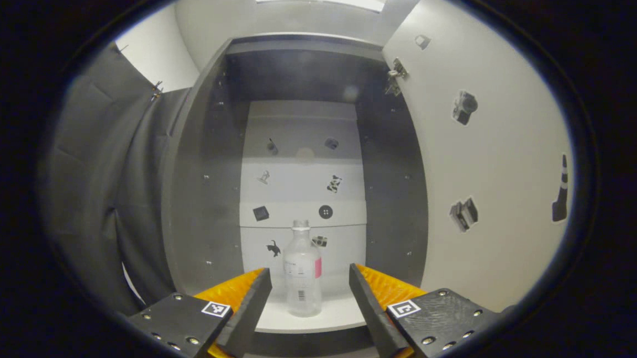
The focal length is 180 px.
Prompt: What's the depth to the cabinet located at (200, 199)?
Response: I'd say 23.7 centimetres.

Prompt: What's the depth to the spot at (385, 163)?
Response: I'd say 39.8 centimetres.

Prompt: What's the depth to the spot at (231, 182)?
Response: I'd say 39.2 centimetres.

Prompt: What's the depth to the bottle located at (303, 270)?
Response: I'd say 23.3 centimetres.

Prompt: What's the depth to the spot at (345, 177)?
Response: I'd say 51.6 centimetres.

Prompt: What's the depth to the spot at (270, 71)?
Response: I'd say 35.7 centimetres.

